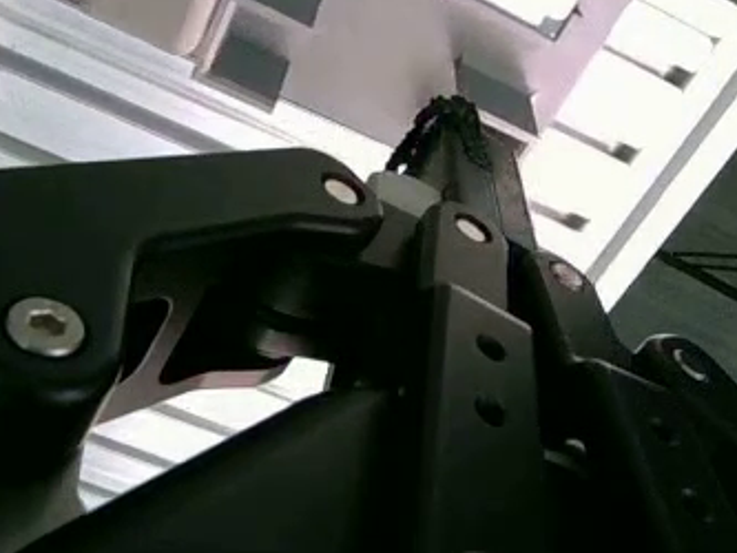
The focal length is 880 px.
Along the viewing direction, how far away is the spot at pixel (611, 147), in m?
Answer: 0.379 m
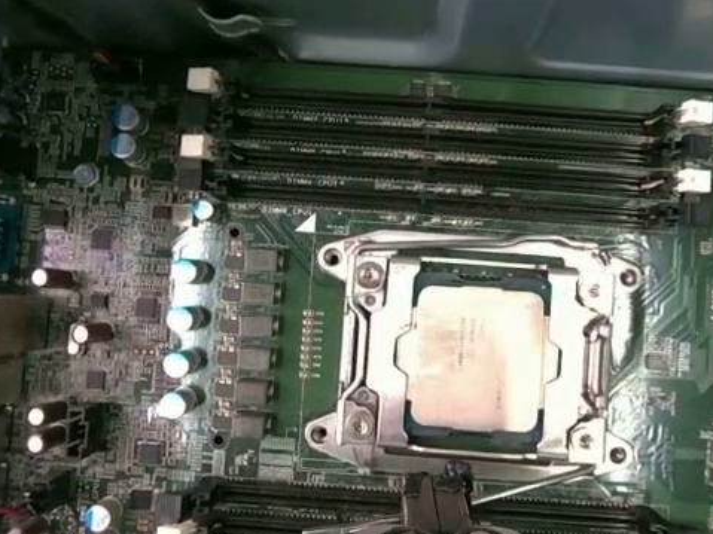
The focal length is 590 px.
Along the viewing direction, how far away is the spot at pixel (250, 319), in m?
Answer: 0.185 m
